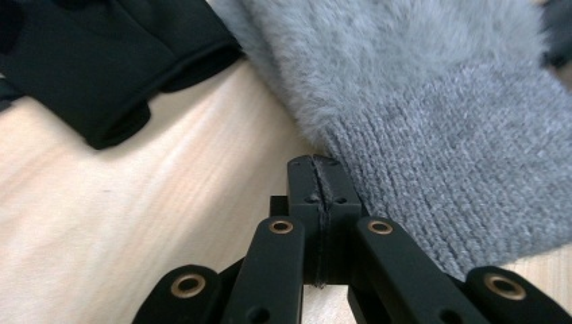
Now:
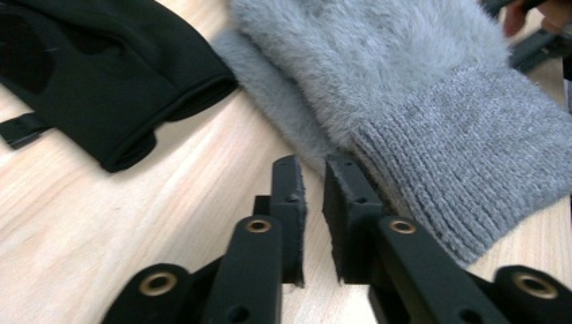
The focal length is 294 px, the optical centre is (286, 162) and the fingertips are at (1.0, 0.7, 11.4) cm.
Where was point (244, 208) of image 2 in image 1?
[251, 191]
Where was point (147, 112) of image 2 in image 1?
[140, 79]
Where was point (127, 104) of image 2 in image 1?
[116, 70]
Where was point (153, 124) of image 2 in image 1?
[146, 95]
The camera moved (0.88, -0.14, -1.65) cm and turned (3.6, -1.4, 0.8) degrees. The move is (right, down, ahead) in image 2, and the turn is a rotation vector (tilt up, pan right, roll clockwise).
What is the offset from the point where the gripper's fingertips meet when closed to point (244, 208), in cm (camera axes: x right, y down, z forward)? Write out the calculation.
In image 1: (251, 191)
Lens distortion: small
With the camera's turn undone = (251, 191) rotated by (-3.6, 1.4, -0.8) degrees = (259, 210)
Parallax in x = 259 - 244 = 15 px
Pixels from centre = 259 - 286 = -27 px
Depth = (focal length * move right - pixels from centre * move ahead) / parallax = (294 * 0.88 - (-27) * (-1.65)) / 15 = (258.72 - 44.55) / 15 = 214.17 / 15 = 14.3 cm
Right of the camera = (x - centre x) * depth / focal length = (244 - 286) * 14.3 / 294 = -2.0 cm
Down from the camera = (y - centre y) * depth / focal length = (208 - 162) * 14.3 / 294 = 2.2 cm
Offset = (right, down, depth) - fingertips = (-2.0, 2.2, 14.3) - (1.0, 0.7, 11.4) = (-3.0, 1.5, 2.9) cm
Between the fingers? no
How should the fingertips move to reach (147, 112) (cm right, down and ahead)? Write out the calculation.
In image 1: (140, 79)
Lens distortion: small
With the camera's turn undone = (140, 79) rotated by (-3.6, 1.4, -0.8) degrees = (150, 101)
Parallax in y = 101 - 112 = -11 px
Pixels from centre = 101 - 162 = -61 px
Depth = (focal length * move down - pixels from centre * move ahead) / parallax = (294 * (-0.14) - (-61) * (-1.65)) / (-11) = (-41.16 - 100.65) / (-11) = -141.81 / (-11) = 12.9 cm
Right of the camera = (x - centre x) * depth / focal length = (147 - 286) * 12.9 / 294 = -6.1 cm
Down from the camera = (y - centre y) * depth / focal length = (112 - 162) * 12.9 / 294 = -2.2 cm
Offset = (right, down, depth) - fingertips = (-6.1, -2.2, 12.9) - (1.0, 0.7, 11.4) = (-7.1, -2.9, 1.5) cm
Between the fingers? no
